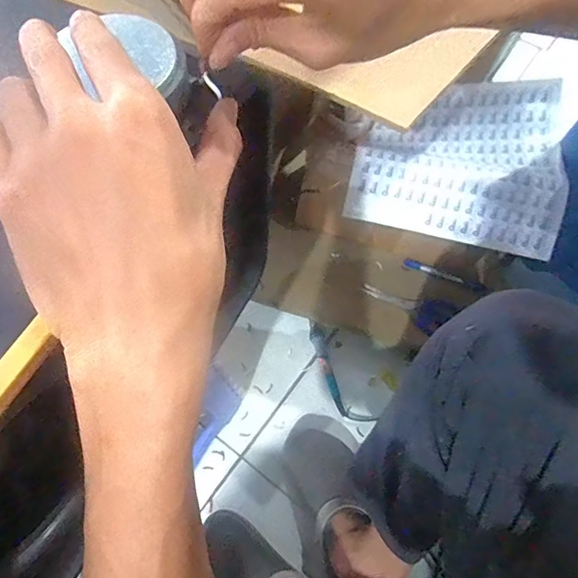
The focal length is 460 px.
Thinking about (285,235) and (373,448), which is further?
(285,235)

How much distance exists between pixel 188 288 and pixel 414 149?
607 mm

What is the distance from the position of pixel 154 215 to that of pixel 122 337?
4.5 centimetres

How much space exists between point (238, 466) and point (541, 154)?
1.982 ft

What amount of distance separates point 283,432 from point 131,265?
620 mm

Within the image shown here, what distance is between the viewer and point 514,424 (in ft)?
1.163

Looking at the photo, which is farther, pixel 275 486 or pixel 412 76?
pixel 275 486

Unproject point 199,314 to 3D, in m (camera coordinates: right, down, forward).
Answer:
(-0.034, 0.010, 0.168)

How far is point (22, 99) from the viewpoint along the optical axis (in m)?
0.171

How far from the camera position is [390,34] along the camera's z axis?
0.224 meters

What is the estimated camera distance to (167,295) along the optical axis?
6.32 inches

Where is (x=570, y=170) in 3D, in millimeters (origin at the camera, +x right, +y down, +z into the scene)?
(361, -154, 664)

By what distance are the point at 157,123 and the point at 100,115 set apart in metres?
0.020

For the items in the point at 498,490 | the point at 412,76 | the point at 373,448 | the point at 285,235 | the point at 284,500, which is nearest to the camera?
the point at 498,490

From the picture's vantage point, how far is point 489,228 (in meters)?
0.620

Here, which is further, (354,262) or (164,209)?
(354,262)

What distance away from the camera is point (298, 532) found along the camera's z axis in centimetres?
66.7

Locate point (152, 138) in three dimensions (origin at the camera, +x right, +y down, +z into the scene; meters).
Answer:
(-0.049, -0.053, 0.158)

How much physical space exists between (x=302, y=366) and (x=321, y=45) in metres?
0.603

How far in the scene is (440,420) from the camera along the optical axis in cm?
40.8

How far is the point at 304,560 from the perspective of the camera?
25.47 inches

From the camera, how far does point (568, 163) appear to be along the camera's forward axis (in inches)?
25.96

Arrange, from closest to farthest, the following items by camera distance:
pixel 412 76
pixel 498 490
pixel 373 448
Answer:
1. pixel 498 490
2. pixel 412 76
3. pixel 373 448
